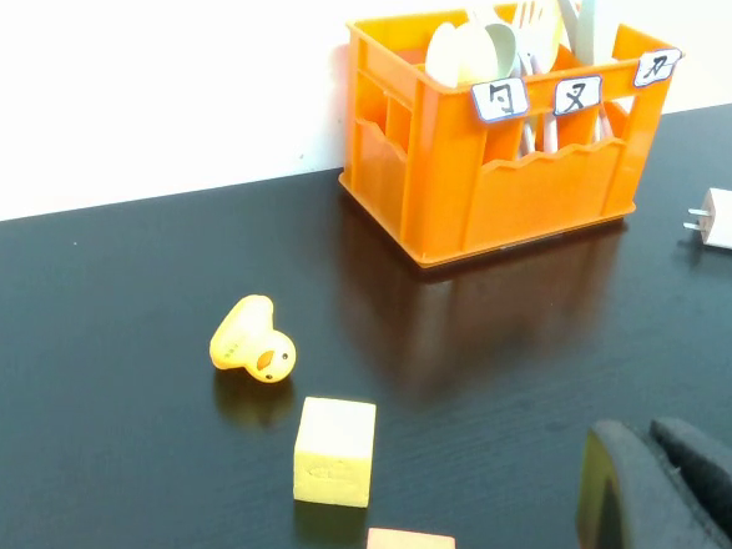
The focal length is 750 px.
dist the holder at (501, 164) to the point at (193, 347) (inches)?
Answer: 9.7
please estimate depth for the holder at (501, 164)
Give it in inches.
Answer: 21.0
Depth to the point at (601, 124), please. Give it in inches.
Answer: 22.8
